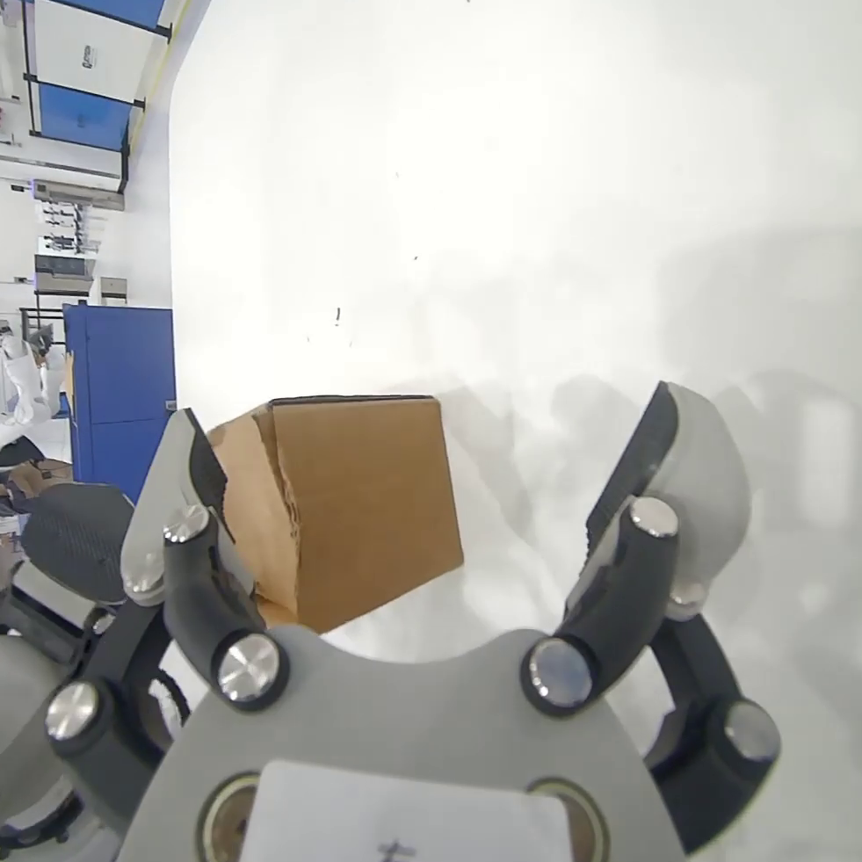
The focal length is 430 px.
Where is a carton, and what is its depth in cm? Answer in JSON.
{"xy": [358, 501], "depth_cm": 15.6}
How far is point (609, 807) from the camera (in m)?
0.046
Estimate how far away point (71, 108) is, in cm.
393.2
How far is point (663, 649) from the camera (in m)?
0.078
